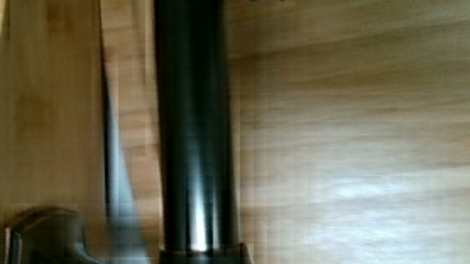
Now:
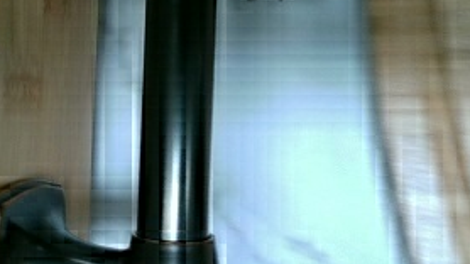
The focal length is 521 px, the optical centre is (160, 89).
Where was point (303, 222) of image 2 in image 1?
hidden
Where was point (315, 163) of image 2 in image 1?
hidden
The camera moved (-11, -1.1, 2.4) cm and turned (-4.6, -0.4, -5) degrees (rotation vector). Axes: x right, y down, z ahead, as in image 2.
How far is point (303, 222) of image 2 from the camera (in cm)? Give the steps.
Match in image 1: hidden, so can't triangulate
Depth by eye ≈ 20.7 cm
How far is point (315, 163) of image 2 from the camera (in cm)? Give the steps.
Match in image 1: hidden, so can't triangulate
Depth by eye ≈ 20.8 cm
